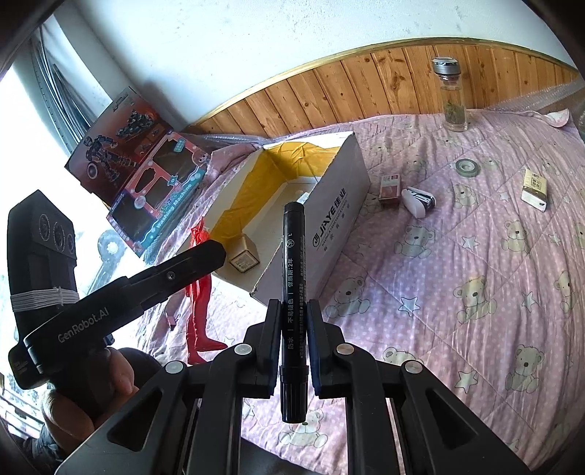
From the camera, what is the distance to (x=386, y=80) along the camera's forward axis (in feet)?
1.53

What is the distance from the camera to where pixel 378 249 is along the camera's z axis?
0.31 metres

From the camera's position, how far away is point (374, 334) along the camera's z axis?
25.2 centimetres

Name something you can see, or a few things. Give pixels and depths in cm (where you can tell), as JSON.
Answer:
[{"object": "white box", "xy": [340, 219], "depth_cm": 33.2}, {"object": "pink quilt", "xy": [475, 256], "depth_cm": 23.5}, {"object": "window", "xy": [22, 154]}, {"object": "black marker", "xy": [293, 278], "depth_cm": 12.5}]

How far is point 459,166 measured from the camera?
0.32 meters

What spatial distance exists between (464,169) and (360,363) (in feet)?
1.43

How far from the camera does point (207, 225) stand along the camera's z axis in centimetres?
40.5

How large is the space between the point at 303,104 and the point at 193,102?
46.1 cm

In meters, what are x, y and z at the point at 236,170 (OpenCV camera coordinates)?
(-0.208, -0.287, 0.779)

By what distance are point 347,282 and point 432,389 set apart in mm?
253

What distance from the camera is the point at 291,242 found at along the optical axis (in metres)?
0.14

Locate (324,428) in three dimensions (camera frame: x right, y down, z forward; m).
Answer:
(0.038, 0.215, 0.203)

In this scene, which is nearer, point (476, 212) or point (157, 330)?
point (476, 212)

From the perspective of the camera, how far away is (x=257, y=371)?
7.2 cm

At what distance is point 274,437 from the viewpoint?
0.21 metres

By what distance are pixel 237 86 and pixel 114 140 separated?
566 millimetres

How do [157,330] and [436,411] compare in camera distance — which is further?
[157,330]

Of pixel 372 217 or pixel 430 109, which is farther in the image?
pixel 430 109
